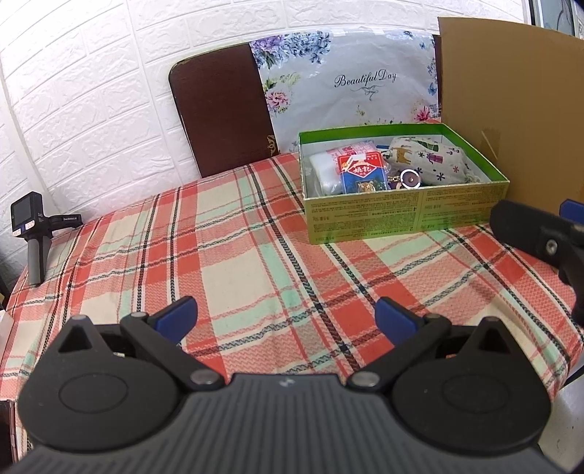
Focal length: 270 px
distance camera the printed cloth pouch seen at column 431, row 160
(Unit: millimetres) approximately 324 millimeters
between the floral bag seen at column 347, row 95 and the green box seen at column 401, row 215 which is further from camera the floral bag
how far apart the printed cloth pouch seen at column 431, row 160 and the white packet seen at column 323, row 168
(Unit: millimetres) approximately 152 millimeters
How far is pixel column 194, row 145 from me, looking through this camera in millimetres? approximately 514 millimeters
